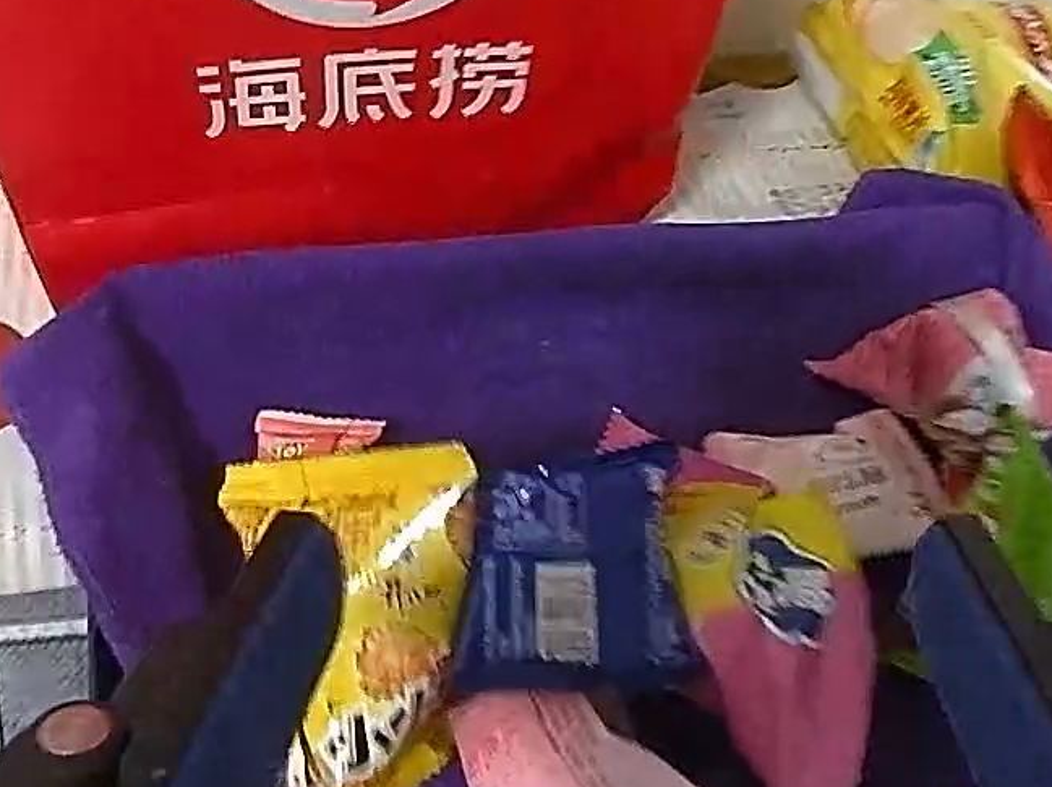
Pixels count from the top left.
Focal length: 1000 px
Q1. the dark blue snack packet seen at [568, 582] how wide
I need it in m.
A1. 0.044 meters

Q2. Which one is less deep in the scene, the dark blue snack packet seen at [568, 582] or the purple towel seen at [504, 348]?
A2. the dark blue snack packet

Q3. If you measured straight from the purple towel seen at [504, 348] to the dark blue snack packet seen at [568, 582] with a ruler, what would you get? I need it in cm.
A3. 11.9 centimeters

